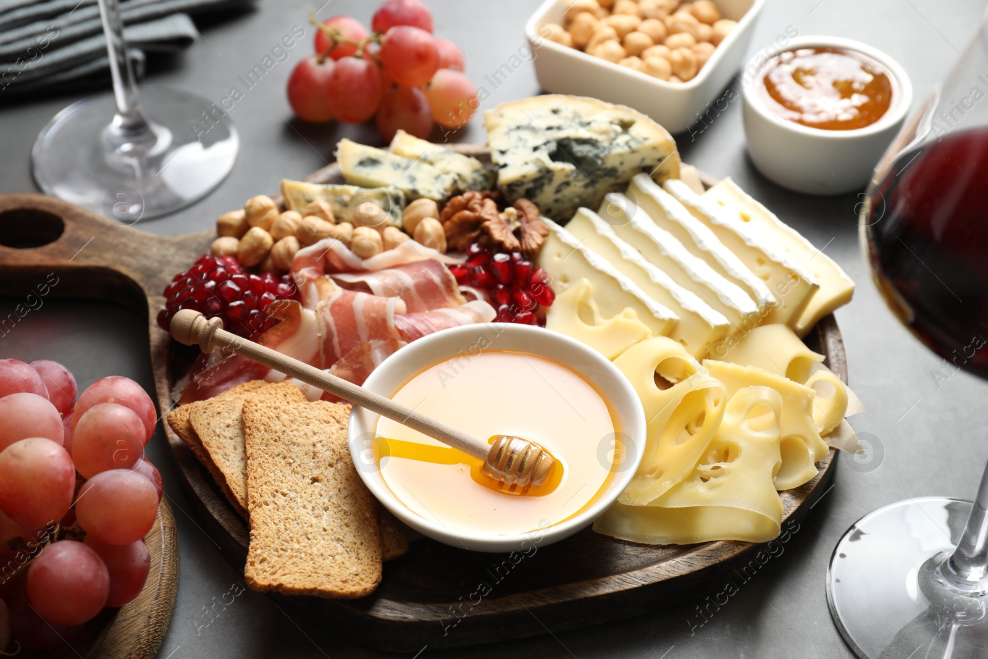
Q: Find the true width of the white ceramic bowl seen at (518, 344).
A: around 0.115 metres
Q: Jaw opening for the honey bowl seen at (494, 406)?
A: around 0.111 metres
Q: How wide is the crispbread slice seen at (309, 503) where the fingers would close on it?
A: around 0.044 metres
